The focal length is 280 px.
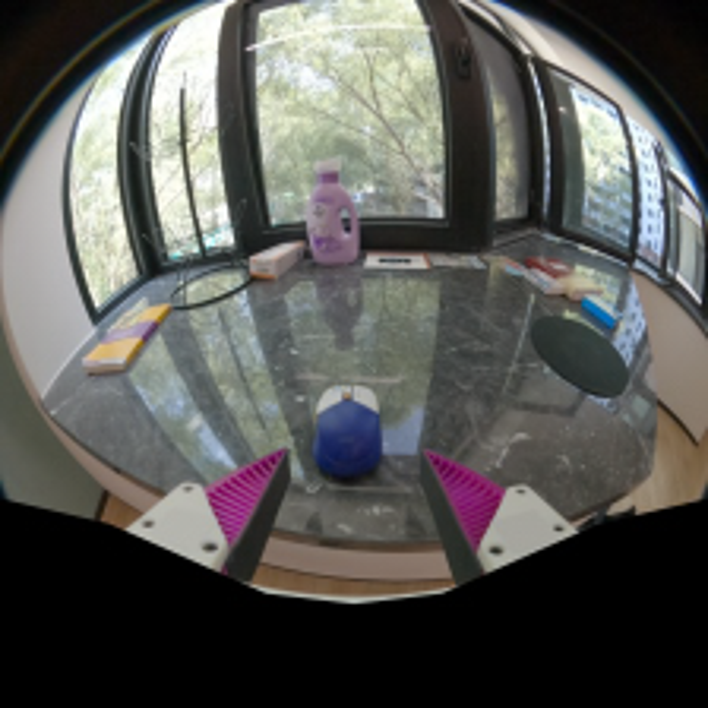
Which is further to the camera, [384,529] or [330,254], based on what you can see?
[330,254]

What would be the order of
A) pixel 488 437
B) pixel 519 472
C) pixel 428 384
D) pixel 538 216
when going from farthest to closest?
pixel 538 216
pixel 428 384
pixel 488 437
pixel 519 472

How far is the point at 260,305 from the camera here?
1.738 ft

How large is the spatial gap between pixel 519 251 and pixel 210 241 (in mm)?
1056

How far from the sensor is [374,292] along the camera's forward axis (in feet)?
1.764

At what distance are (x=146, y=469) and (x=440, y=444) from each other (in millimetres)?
334

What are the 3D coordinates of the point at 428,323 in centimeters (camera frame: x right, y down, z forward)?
(11.9, -4.7, 43.5)

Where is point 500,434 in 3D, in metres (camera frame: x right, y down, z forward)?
(0.156, 0.087, 0.256)

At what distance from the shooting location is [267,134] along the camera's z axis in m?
0.576

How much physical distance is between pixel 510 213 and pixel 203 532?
1.257m

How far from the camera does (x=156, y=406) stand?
31.6 centimetres

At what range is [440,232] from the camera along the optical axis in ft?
2.272

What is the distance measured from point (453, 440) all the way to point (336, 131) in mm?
781

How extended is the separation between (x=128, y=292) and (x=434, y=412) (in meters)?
1.050

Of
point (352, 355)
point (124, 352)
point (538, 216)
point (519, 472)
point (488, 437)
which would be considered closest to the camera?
point (519, 472)

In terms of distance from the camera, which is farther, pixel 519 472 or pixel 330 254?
pixel 330 254

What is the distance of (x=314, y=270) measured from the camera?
0.660 m

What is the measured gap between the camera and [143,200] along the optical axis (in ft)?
2.186

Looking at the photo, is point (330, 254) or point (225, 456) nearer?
point (225, 456)

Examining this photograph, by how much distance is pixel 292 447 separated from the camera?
0.875 feet

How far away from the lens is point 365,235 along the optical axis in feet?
2.380

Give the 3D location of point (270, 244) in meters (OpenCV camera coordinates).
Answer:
(-0.253, -0.325, 0.762)
